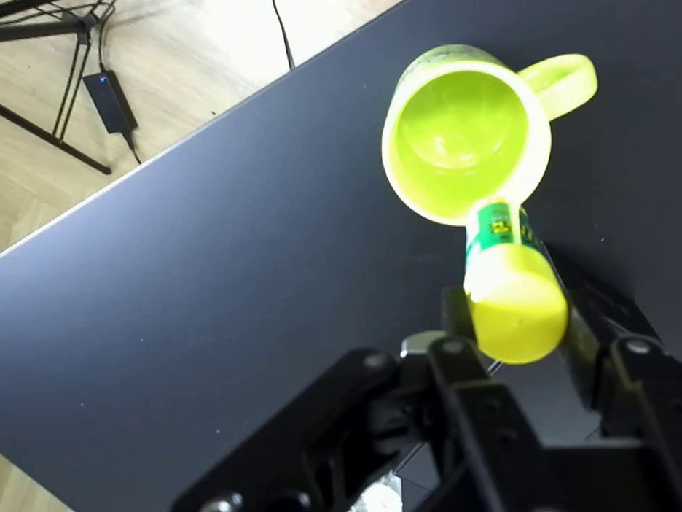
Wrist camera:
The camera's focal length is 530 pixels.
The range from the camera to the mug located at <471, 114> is 13 inches.
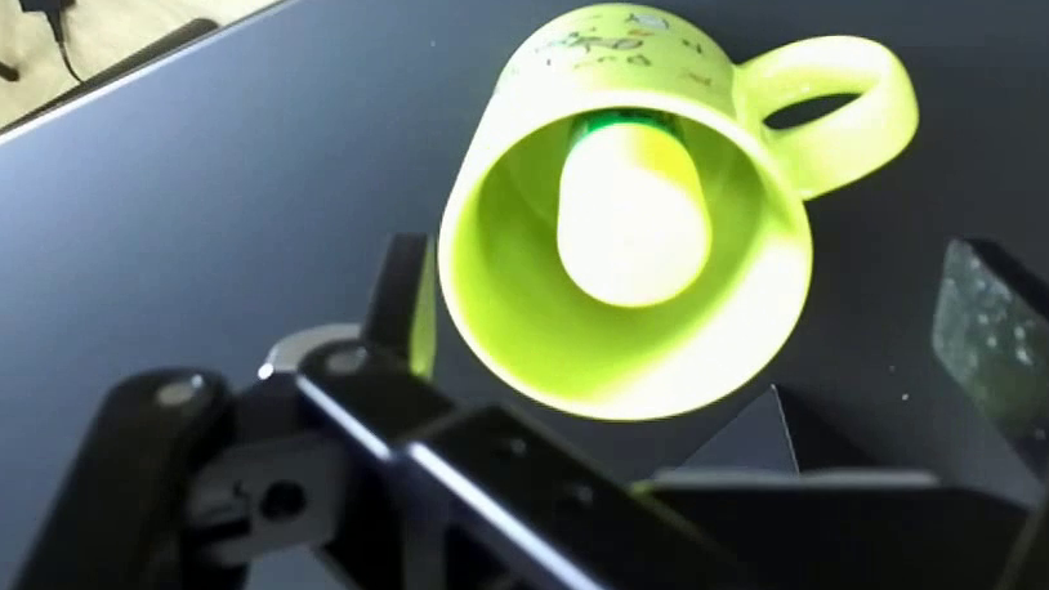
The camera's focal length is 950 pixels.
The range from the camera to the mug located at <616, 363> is 9 inches.
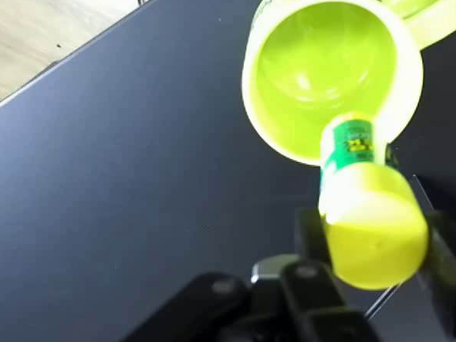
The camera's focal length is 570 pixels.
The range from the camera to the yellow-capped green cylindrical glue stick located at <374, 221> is 6 inches.
